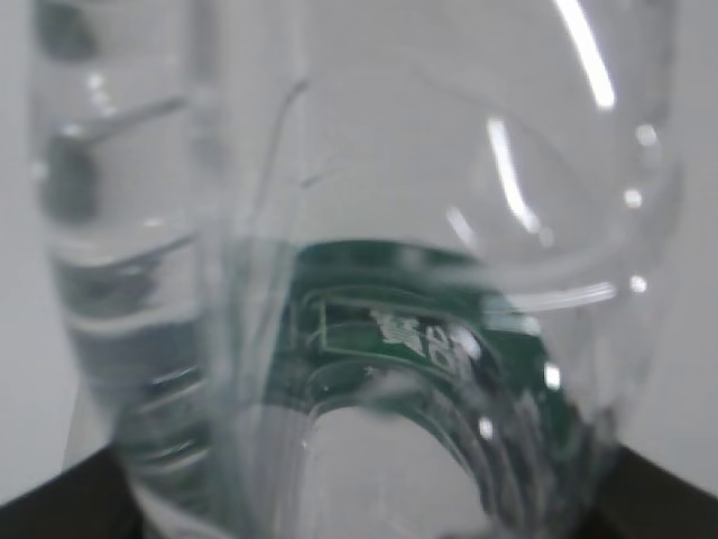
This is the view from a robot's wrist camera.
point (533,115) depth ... 34 cm
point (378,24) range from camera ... 33 cm
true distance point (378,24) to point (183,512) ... 31 cm
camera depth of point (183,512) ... 8 cm
